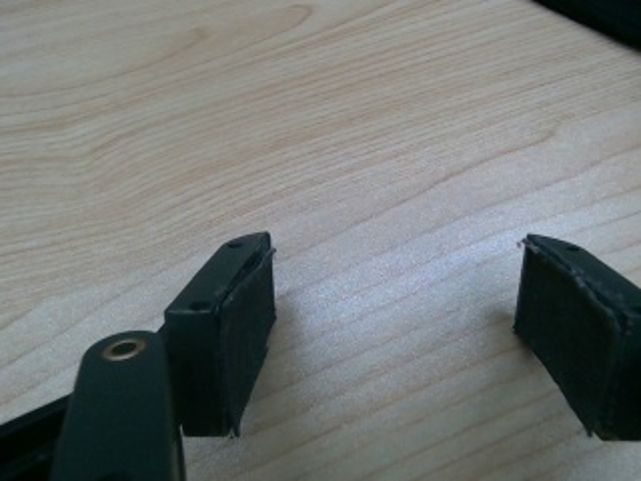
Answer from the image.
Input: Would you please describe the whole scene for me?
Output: A black two-fingered gripper is held open above a pale surface with a wood-grain pattern. The space between its fingers is empty, and light reflects softly off the surface. Part of a dark object shows in the top right corner.
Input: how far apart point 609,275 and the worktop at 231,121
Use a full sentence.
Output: The worktop at 231,121 lies at a distance from point 609,275 of about 116 mm.
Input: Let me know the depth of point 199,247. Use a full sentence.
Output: From the look of it, point 199,247 is 120 mm from the camera.
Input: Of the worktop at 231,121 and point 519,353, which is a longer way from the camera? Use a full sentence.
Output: Comparing how far the worktop at 231,121 and point 519,353 are from the camera, the farther is the worktop at 231,121.
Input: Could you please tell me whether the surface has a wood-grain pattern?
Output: Yes, the surface has a visible wood-grain pattern.
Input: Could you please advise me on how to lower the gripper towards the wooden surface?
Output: Slowly, avoiding hard contact.
